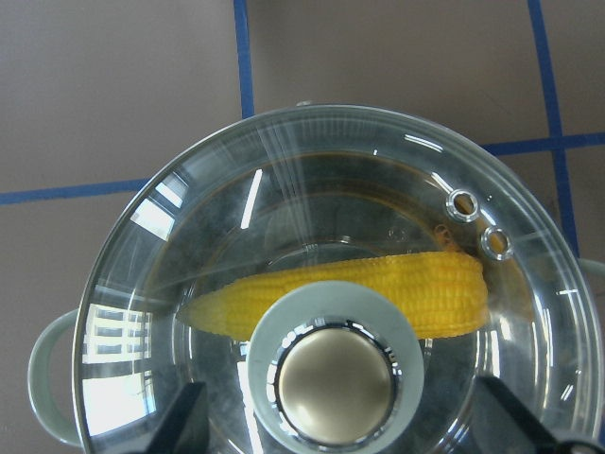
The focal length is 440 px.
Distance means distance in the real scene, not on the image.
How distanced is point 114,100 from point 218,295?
21.0 cm

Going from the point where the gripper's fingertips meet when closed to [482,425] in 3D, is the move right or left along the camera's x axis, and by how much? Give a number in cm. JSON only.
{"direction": "right", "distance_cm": 4.4}

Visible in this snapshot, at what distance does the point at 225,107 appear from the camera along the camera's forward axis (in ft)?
1.164

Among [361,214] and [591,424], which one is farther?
[361,214]

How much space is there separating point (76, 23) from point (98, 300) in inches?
11.02

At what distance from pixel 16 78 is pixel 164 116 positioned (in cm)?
13.5

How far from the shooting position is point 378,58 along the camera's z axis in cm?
35.2

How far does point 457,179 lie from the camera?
220mm

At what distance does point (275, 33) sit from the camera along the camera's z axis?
359 millimetres

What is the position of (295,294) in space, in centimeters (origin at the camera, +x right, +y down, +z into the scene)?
(-0.5, 2.6, 16.2)

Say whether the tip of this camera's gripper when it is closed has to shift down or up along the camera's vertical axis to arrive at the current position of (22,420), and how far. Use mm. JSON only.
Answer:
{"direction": "down", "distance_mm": 93}

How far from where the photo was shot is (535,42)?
34.6cm

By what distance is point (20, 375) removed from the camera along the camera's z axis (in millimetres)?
341

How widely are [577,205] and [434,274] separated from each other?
16.8cm

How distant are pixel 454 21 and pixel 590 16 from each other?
4.25 inches

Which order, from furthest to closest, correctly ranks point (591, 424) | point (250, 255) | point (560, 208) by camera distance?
point (560, 208) > point (250, 255) > point (591, 424)

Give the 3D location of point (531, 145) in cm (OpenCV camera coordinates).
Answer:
(17.3, -6.1, 33.8)

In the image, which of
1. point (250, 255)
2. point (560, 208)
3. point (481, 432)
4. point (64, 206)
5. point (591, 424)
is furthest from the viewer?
point (64, 206)

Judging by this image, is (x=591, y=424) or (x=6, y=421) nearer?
(x=591, y=424)

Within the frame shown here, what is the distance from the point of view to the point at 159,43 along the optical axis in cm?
36.4

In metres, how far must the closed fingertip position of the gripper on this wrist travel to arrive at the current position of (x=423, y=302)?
0.094

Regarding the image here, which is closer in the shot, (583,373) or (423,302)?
(583,373)

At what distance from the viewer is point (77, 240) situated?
350mm

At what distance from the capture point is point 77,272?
347 mm

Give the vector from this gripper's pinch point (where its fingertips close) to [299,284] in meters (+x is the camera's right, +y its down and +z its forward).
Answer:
(-0.016, -0.026, 0.089)

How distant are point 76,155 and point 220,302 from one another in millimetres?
202

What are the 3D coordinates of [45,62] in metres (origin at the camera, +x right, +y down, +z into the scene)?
(-0.222, -0.137, 0.368)
